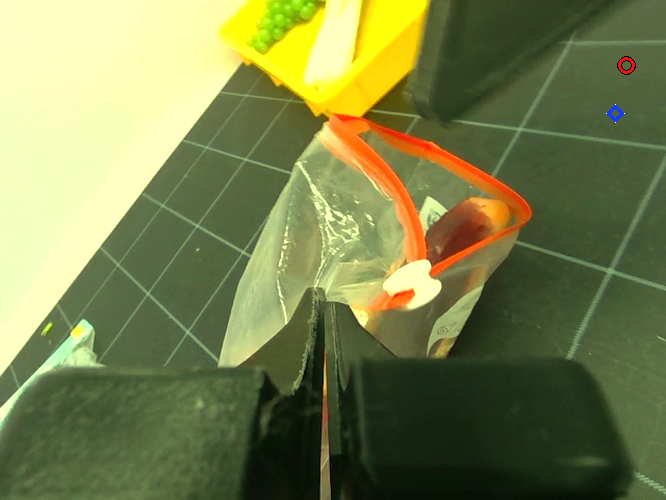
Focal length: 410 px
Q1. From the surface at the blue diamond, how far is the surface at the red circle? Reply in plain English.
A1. About 52 millimetres apart.

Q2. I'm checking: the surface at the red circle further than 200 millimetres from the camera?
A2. yes

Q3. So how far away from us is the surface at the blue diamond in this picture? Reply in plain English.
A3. It's 318 millimetres away.

